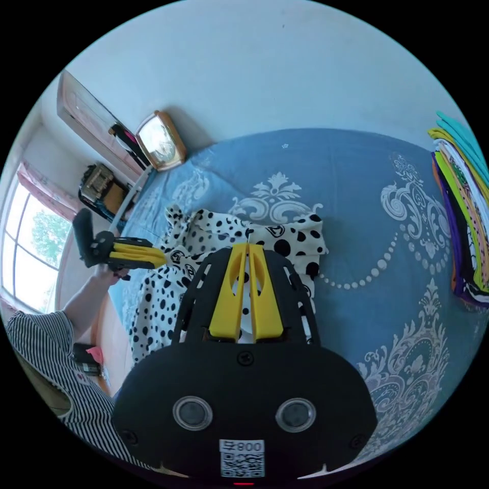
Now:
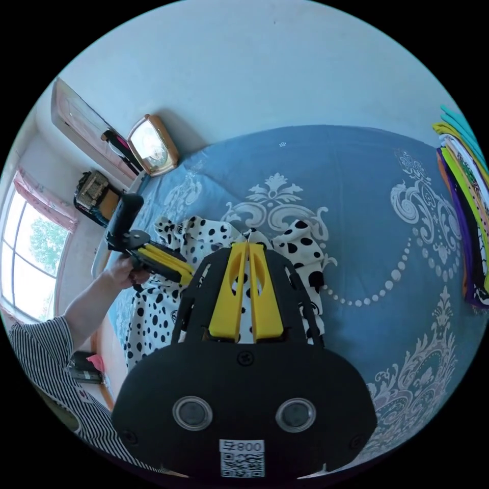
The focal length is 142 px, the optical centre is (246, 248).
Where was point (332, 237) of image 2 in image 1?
[325, 229]
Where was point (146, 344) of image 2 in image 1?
[153, 327]
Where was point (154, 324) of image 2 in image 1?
[162, 308]
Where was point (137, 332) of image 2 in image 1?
[144, 317]
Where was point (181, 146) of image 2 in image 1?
[189, 143]
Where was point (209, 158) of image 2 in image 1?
[216, 155]
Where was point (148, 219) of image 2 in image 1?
[156, 212]
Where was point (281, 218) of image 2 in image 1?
[281, 212]
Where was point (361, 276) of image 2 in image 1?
[350, 263]
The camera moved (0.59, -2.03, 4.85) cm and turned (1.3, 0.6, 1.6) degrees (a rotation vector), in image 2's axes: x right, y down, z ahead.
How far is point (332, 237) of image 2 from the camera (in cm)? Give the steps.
Match in image 1: (325, 229)
Lens distortion: too large to triangulate
Estimated depth ≈ 27.2 cm
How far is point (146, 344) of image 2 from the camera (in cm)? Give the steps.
Match in image 1: (153, 327)
Lens distortion: too large to triangulate
Estimated depth ≈ 36.5 cm
